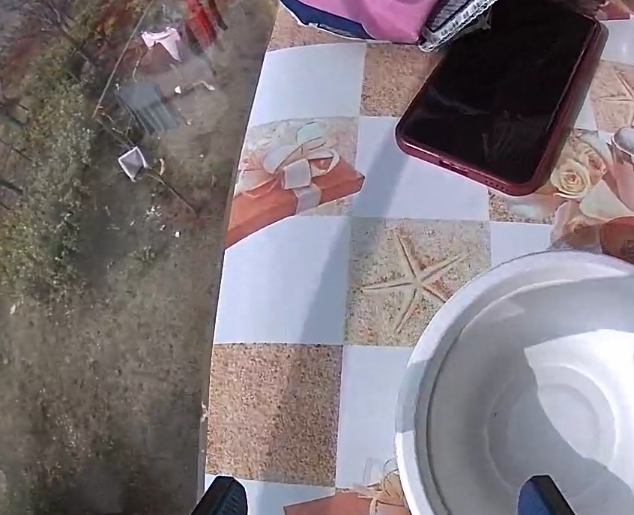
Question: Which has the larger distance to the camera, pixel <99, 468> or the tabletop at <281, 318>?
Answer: Out of pixel <99, 468> and the tabletop at <281, 318>, the one further from the camera is pixel <99, 468>.

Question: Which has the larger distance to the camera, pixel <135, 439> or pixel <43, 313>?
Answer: Out of pixel <135, 439> and pixel <43, 313>, the one further from the camera is pixel <43, 313>.

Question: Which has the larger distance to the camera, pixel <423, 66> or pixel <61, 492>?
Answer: Out of pixel <423, 66> and pixel <61, 492>, the one further from the camera is pixel <61, 492>.

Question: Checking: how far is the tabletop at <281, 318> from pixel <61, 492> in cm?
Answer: Going straight from the tabletop at <281, 318> to pixel <61, 492> covers 99.2 centimeters.

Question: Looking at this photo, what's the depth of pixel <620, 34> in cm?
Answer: The distance between the lens and pixel <620, 34> is 20.2 centimeters.

